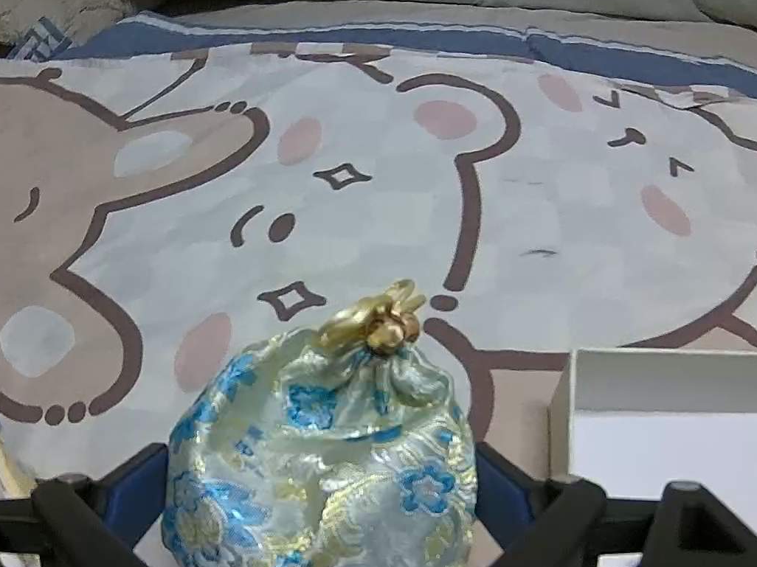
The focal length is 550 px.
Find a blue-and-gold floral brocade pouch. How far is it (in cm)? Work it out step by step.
Pixel: (321, 468)
Edges: (172, 434), (473, 445)
Apparent size = sqrt((473 - 172)^2 + (445 - 434)^2) = 301 px
Actual size: about 6.9 cm
Distance from the camera = focal length * actual size / apparent size = 550 * 6.9 / 301 = 12.6 cm
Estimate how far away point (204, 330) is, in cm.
29.2
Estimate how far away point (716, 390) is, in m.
0.21
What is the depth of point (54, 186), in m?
0.39
